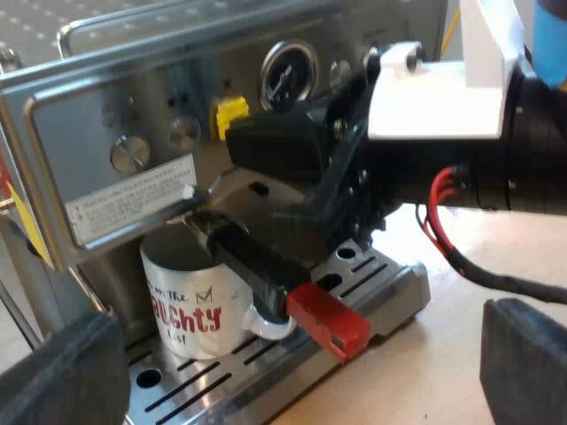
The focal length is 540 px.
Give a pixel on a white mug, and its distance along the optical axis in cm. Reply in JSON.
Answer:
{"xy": [191, 305], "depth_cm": 39.8}

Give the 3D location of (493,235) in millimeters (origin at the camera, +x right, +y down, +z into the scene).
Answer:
(244, 11, 650)

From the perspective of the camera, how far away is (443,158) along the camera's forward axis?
237 mm

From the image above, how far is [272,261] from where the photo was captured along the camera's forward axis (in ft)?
1.018

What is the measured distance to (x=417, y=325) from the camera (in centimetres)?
53.5

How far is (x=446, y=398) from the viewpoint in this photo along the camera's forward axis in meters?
0.466

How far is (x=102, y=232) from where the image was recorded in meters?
0.271

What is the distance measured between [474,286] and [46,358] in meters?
0.541

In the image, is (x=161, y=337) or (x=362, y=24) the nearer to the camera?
(x=362, y=24)

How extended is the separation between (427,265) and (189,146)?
0.391 meters

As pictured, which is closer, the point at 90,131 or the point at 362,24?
the point at 90,131

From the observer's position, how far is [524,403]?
0.099 metres

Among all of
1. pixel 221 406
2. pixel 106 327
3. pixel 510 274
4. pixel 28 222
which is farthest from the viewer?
pixel 510 274

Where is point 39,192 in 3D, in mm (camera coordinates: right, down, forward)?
(-112, -15, 241)

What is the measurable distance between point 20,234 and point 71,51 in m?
0.181

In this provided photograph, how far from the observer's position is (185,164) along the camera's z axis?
0.290m

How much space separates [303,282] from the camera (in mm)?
300

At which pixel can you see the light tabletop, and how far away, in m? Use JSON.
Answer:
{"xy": [425, 372], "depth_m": 0.489}

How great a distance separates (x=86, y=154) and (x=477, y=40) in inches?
6.88
